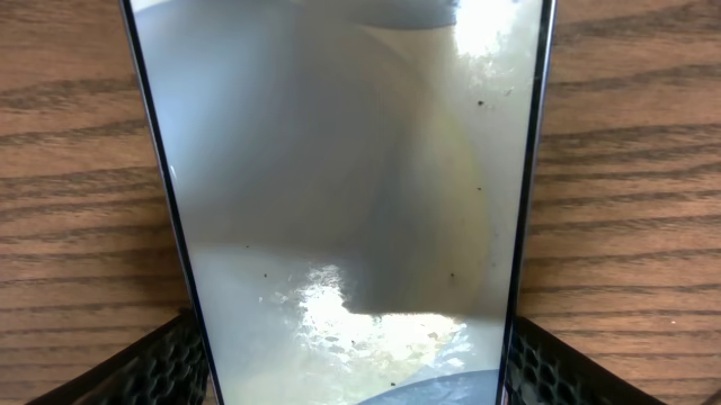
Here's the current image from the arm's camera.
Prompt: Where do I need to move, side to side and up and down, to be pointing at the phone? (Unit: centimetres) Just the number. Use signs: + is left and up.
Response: +0.3, +5.6

